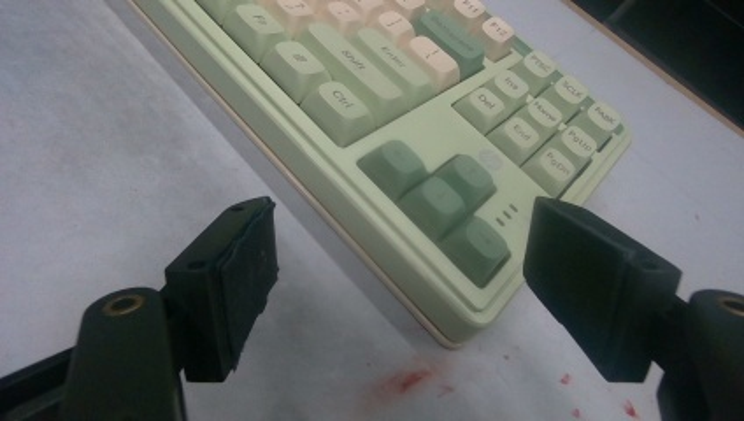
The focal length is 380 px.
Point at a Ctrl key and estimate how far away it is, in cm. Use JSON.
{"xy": [334, 107], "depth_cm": 12.9}
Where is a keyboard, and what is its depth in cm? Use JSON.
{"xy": [422, 121], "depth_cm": 14.7}
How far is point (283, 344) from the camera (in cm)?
10.9
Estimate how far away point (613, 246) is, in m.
0.072
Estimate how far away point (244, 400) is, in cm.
9.9
